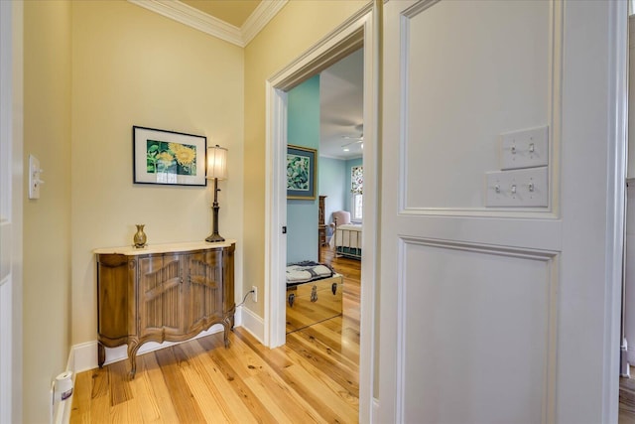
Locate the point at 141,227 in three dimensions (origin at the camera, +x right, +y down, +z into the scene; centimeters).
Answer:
(-123, 11, 193)

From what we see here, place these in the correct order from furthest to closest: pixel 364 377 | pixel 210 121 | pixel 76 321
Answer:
pixel 210 121 → pixel 76 321 → pixel 364 377

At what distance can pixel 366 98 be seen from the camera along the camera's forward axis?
1.37m

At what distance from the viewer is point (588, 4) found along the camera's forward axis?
0.70 m

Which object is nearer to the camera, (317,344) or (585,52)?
(585,52)

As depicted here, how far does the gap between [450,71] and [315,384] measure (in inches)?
71.7

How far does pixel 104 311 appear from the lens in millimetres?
1801

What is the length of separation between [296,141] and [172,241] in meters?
1.68

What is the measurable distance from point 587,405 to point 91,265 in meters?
2.54

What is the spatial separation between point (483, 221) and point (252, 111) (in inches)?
82.2

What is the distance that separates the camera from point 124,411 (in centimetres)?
148

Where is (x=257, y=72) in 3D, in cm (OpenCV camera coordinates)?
(-51, -119, 236)

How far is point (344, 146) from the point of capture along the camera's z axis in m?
7.46

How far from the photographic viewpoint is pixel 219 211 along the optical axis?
2.44 metres

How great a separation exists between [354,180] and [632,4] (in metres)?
7.48

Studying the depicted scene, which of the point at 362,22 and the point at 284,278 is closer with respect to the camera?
the point at 362,22

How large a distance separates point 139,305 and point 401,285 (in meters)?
1.64

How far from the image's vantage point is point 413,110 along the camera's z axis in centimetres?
114

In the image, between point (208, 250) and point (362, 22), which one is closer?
point (362, 22)

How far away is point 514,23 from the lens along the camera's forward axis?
0.85 m

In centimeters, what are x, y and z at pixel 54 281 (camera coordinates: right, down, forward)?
(-113, 30, 119)

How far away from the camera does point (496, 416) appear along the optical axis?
90cm

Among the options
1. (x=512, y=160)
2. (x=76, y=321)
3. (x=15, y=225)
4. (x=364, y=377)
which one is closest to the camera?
(x=15, y=225)
